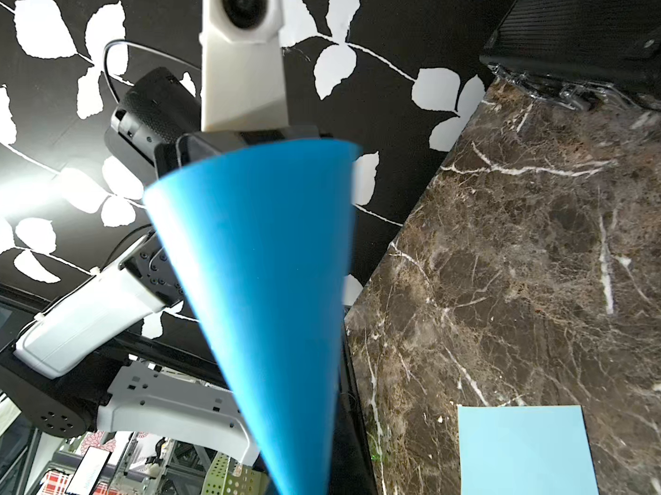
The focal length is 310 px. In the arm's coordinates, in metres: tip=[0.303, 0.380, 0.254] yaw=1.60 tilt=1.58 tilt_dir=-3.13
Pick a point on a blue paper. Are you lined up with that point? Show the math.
Blue paper: at (522, 447)
Where the gripper would land if it went straight down: below the picture
Offset right in the picture ≈ -0.071 m
Offset up in the picture ≈ 0.101 m
Picture right, in the arm's axes = (cos(yaw), sin(yaw)) = (cos(1.60), sin(1.60)) = (-0.029, 1.000)
Picture up, in the arm's axes = (-sin(yaw), cos(yaw)) = (-1.000, -0.029)
Move = offset right × picture right + offset up × picture up = -0.071 × (-0.029, 1.000) + 0.101 × (-1.000, -0.029) = (-0.099, -0.074) m
New position = tip + move = (0.303, 0.380) + (-0.099, -0.074) = (0.204, 0.306) m
Length of the move = √((-0.099)² + (-0.074)²) = 0.124 m
Lined up (within 0.02 m)? 0.124 ≥ 0.02, so no
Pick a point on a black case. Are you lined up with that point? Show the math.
Black case: at (634, 21)
Where the gripper would land if it went straight down: below the picture
Offset right in the picture ≈ 0.233 m
Offset up in the picture ≈ 0.236 m
Picture right, in the arm's axes = (cos(yaw), sin(yaw)) = (cos(1.60), sin(1.60)) = (-0.029, 1.000)
Picture up, in the arm's axes = (-sin(yaw), cos(yaw)) = (-1.000, -0.029)
Move = offset right × picture right + offset up × picture up = 0.233 × (-0.029, 1.000) + 0.236 × (-1.000, -0.029) = (-0.243, 0.226) m
New position = tip + move = (0.303, 0.380) + (-0.243, 0.226) = (0.060, 0.606) m
Length of the move = √((-0.243)² + 0.226²) = 0.332 m
Lined up (within 0.02 m)? 0.332 ≥ 0.02, so no
